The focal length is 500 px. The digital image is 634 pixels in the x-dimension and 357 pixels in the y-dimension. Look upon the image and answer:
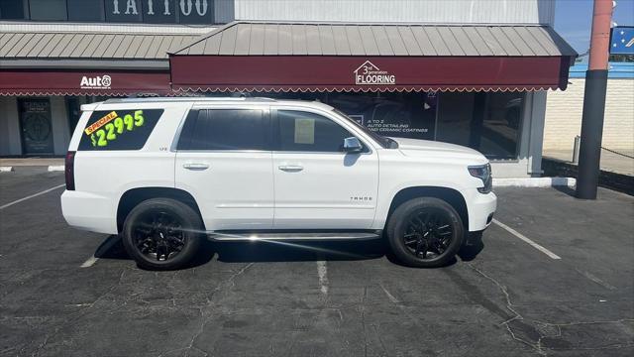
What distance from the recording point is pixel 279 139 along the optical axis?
228 inches

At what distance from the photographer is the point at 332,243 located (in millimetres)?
6754

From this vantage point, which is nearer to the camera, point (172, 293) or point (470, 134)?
point (172, 293)

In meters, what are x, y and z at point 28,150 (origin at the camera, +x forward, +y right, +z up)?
(16.61, -9.61, 0.94)

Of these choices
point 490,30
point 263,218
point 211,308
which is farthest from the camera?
point 490,30

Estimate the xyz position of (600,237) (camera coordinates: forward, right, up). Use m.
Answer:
(7.55, 4.29, -0.89)

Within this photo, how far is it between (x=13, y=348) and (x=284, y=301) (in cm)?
234

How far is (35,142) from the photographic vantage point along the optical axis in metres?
16.6

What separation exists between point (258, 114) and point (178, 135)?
3.08 ft

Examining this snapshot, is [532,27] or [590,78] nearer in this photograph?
[590,78]

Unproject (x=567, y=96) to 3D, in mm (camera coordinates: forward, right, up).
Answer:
(20609, 10330, 3375)

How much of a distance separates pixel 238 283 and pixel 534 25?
10.7 metres

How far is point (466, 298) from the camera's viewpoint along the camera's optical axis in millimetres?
5082

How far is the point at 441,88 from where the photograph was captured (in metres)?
10.8

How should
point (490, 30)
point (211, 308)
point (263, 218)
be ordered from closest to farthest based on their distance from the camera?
1. point (211, 308)
2. point (263, 218)
3. point (490, 30)

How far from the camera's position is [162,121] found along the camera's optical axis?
5.78 meters

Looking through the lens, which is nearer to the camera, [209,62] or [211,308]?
[211,308]

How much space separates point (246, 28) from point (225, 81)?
7.20 ft

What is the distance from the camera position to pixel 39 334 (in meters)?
4.28

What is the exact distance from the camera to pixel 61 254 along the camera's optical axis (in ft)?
21.3

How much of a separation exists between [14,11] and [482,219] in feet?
52.3

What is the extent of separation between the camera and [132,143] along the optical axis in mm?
5742

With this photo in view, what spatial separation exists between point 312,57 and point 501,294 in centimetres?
696
